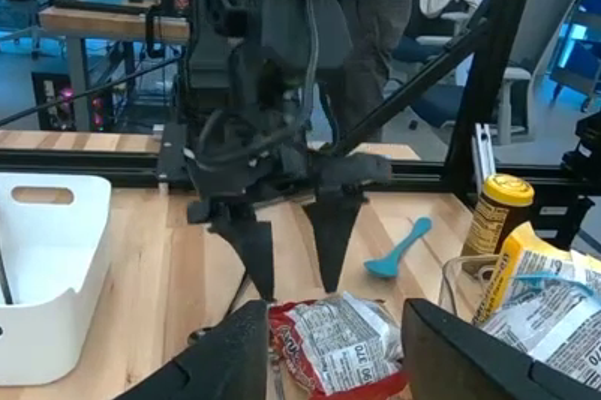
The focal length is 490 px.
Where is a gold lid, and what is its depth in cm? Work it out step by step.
Position in the image: (507, 188)
Edge pixels: (485, 184), (533, 196)
Size in pixels = sqrt((533 - 485)^2 + (196 - 184)^2) = 49 px
True size: about 4.8 cm
Distance = focal length * true size / size in pixels = 490 * 4.8 / 49 = 48.0 cm
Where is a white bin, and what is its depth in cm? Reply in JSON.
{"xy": [57, 261], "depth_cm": 47.7}
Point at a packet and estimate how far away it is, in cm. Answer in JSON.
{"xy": [336, 336], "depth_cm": 36.4}
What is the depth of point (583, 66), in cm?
365.0
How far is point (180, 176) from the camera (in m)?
0.632
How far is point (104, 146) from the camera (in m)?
0.735
